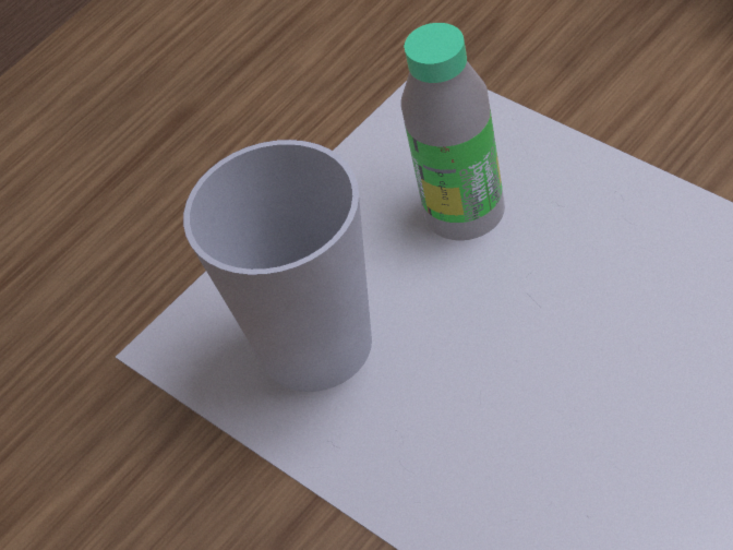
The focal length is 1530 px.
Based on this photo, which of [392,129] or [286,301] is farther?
[392,129]

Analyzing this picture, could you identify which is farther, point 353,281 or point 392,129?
point 392,129

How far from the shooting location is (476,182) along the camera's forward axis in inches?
31.99

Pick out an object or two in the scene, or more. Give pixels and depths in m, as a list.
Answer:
- cup [279, 227]: 0.791 m
- bottle [451, 135]: 0.782 m

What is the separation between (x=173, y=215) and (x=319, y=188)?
15.6 cm

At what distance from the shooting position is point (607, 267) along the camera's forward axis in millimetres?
815

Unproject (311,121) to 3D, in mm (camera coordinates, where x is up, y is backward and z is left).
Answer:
(93, -927, 33)

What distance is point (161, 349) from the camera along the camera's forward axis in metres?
0.832

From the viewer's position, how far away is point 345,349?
776 mm

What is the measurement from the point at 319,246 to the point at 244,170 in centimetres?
6.3

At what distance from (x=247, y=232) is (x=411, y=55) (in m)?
0.123

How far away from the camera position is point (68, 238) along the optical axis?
35.41 inches

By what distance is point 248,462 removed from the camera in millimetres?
777

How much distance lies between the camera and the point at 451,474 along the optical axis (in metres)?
0.751

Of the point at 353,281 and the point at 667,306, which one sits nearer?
the point at 353,281

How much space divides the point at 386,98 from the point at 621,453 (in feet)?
0.954

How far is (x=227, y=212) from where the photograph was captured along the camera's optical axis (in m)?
0.768

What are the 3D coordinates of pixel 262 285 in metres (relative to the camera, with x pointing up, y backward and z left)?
(-0.005, -0.712, 0.048)
